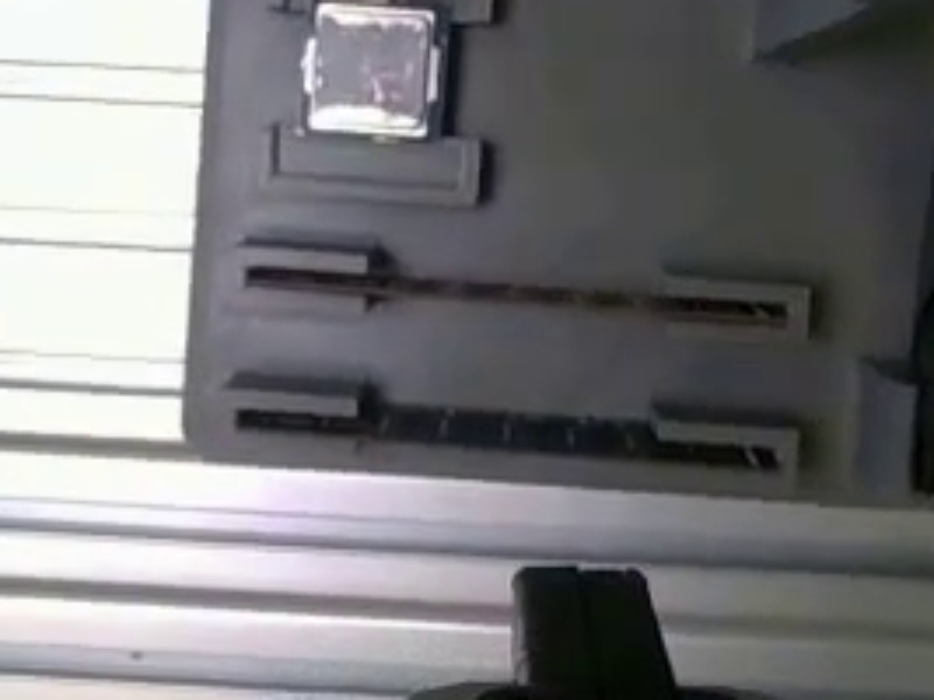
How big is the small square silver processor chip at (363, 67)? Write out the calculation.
Physical span ~ 3.6 cm
Edges: (302, 63), (442, 74)
Apparent span = sqrt((442 - 302)**2 + (74 - 63)**2) = 140 px
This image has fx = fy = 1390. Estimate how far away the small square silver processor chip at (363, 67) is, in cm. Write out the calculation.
Distance = focal length * physical span / apparent span = 1390 * 3.6 / 140 = 35.7 cm
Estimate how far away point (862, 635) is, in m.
0.370
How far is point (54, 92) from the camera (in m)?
0.373
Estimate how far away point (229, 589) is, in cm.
37.4
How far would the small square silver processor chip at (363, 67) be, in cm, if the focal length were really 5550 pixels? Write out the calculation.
Distance = focal length * physical span / apparent span = 5550 * 3.6 / 140 = 142.7 cm
